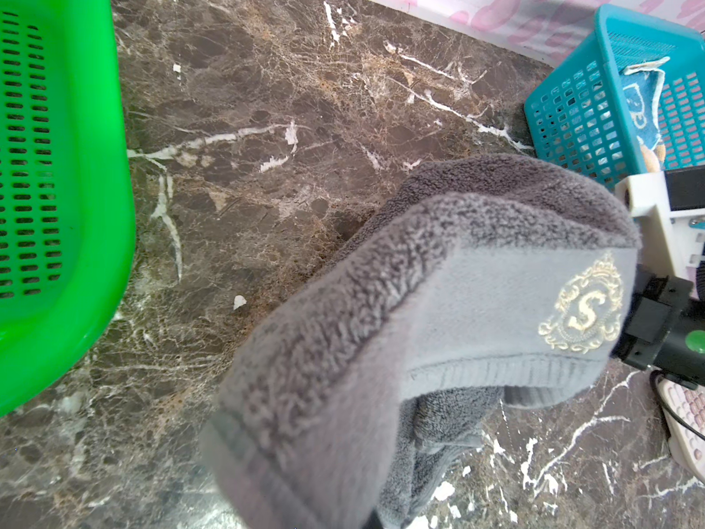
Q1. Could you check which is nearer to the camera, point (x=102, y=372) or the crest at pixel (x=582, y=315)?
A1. the crest at pixel (x=582, y=315)

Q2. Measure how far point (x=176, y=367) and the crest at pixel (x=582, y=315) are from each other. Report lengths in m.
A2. around 0.226 m

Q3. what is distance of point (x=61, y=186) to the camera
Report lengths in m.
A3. around 0.164 m

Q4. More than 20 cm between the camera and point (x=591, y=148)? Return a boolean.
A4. true

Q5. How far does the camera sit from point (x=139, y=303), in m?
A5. around 0.183 m

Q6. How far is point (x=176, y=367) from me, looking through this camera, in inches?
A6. around 7.4 in

